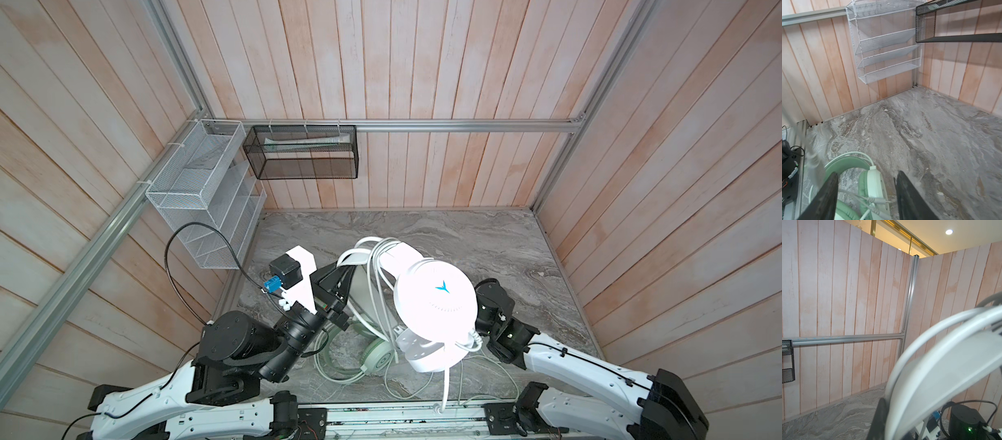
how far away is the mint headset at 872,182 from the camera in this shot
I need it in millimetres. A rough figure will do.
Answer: 244 millimeters.
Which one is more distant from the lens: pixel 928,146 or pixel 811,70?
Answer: Pixel 811,70.
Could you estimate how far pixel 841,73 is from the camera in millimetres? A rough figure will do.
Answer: 621 millimeters.
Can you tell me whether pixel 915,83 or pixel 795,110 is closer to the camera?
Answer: Pixel 795,110.
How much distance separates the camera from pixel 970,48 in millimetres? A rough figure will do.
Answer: 586 millimeters.
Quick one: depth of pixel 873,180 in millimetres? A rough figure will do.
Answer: 248 millimeters.
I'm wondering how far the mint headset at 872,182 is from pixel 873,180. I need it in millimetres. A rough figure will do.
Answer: 6 millimeters.
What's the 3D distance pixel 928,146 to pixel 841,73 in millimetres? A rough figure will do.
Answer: 522 millimeters.
